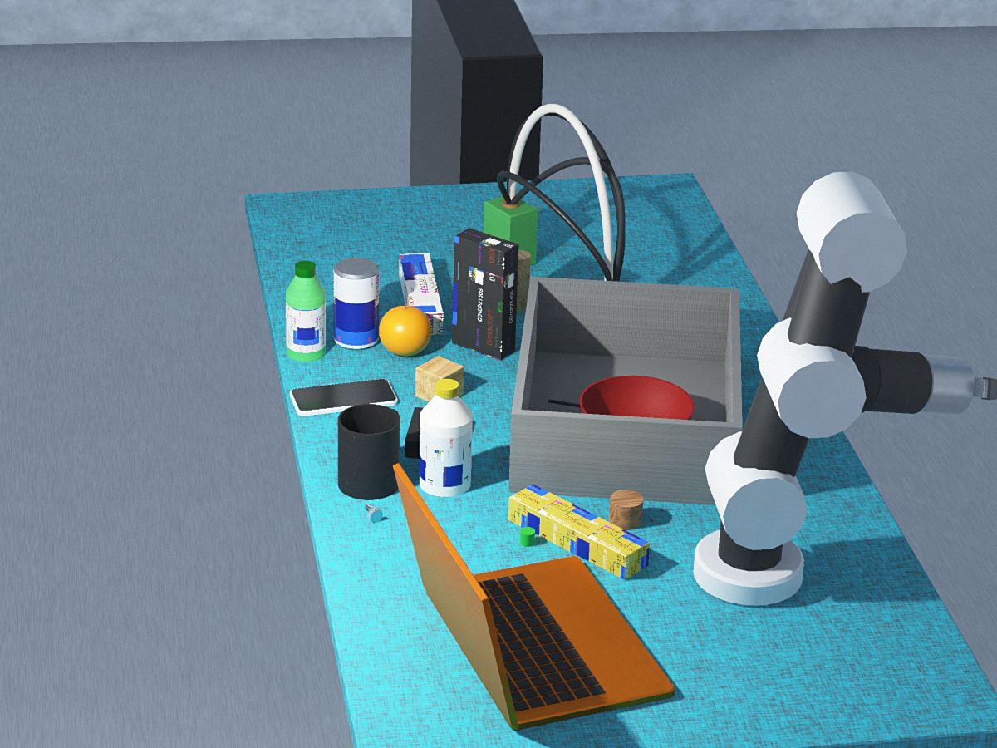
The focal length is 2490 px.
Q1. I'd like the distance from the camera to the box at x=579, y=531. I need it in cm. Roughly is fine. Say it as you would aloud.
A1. three hundred sixteen centimetres

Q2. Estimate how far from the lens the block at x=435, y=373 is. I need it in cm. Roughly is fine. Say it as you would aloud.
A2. three hundred forty-eight centimetres

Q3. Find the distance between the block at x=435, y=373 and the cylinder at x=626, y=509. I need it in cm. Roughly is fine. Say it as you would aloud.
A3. forty-one centimetres

